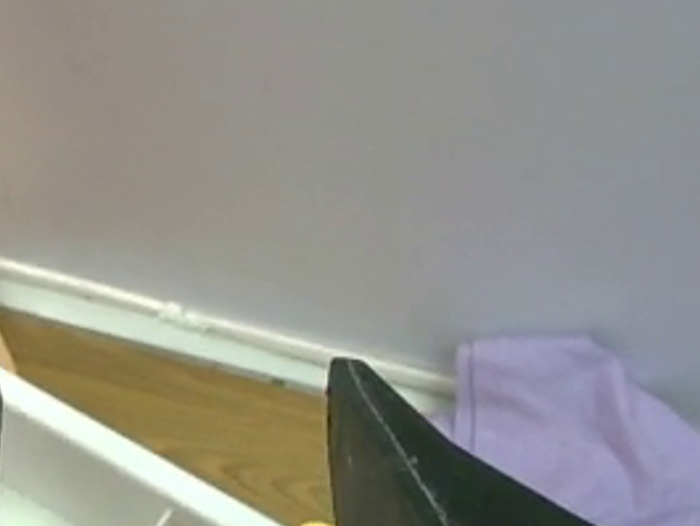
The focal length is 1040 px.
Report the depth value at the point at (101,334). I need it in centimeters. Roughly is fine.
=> ~64 cm
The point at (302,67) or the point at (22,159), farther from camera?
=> The point at (22,159)
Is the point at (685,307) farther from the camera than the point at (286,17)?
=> Yes
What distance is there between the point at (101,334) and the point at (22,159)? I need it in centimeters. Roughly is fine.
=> ~12 cm
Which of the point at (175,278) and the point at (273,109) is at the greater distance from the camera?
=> The point at (175,278)
